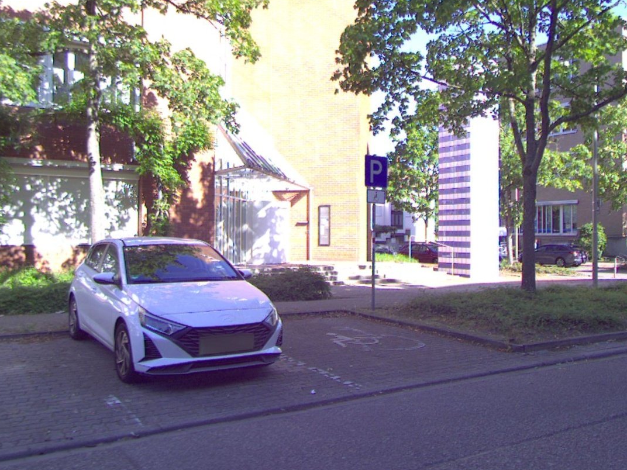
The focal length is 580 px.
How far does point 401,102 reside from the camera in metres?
11.8

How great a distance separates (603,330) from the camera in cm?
916

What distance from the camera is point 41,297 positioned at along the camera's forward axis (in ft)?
35.6

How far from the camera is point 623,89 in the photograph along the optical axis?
11800 millimetres

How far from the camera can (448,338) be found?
28.1 feet

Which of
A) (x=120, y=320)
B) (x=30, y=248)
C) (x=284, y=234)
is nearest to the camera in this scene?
(x=120, y=320)

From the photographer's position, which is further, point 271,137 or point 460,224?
point 271,137

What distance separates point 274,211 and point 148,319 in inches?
640

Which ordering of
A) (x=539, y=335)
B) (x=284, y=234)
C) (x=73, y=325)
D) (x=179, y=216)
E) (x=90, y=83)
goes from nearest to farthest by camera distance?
(x=73, y=325) → (x=539, y=335) → (x=90, y=83) → (x=179, y=216) → (x=284, y=234)

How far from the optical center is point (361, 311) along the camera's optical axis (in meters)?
10.6

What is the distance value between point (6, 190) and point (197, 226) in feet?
18.2

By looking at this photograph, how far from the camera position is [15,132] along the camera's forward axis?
14.0 metres

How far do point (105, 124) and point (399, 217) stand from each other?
6067 cm

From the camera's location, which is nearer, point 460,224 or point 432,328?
point 432,328

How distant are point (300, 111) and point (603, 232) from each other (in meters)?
29.2

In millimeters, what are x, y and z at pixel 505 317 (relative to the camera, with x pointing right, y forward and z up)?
(3038, 9341, -1249)

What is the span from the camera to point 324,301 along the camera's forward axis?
11891 mm

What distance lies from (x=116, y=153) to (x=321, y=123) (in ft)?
33.9

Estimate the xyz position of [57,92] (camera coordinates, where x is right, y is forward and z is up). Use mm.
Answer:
(-7459, 16331, 3999)

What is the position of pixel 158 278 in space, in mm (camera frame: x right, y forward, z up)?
(-1708, 6251, -459)

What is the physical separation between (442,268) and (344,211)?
15.1 feet

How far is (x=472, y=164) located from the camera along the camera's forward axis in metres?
23.1

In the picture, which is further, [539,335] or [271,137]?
[271,137]
